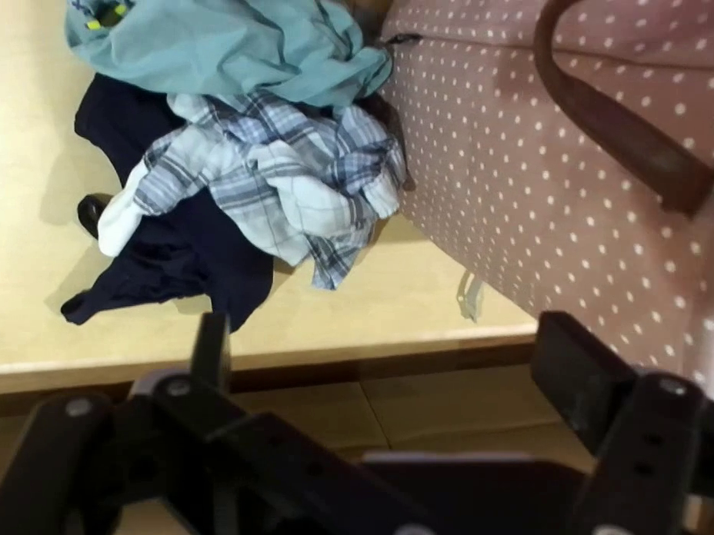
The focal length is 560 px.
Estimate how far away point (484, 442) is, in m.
1.041
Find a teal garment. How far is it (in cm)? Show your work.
Location: (219, 48)
Edges: (75, 53), (386, 53)
Span in the image = 386 - 75 = 311 px
Real span ≈ 29.7 cm
Depth = focal length * real span / span in the image = 560 * 29.7 / 311 = 53.5 cm
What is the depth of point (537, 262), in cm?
36.8
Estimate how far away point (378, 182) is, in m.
0.517
